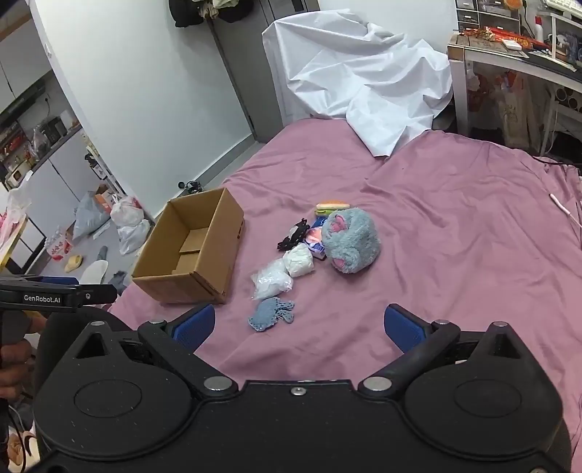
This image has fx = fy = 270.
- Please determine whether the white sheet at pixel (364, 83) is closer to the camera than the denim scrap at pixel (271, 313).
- Nope.
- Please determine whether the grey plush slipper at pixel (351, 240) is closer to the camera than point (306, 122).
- Yep.
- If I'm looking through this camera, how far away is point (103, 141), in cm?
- 107.5 cm.
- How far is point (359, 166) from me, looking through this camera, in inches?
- 22.2 in.
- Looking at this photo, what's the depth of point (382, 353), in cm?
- 30.2 cm.
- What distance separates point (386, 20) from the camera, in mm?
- 735 mm.
